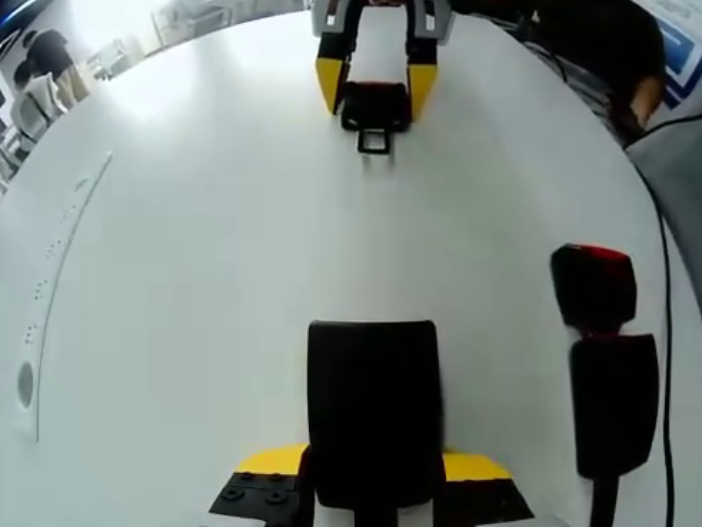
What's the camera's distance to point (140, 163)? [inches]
It's 9.6 in away.

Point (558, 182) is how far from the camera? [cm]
I'd estimate 20.1 cm.

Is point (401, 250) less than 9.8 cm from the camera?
No.

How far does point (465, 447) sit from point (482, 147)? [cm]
Straight line: 21.6 cm.

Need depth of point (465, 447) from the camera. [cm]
Approximately 11.9 cm.

